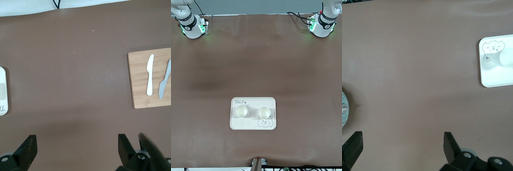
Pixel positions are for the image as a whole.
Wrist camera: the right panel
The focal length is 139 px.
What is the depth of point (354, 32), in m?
0.606
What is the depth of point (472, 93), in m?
0.633
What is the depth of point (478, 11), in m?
0.601
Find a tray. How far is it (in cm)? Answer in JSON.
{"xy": [499, 79], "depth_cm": 62.5}
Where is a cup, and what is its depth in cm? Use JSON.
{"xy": [509, 57], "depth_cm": 53.8}
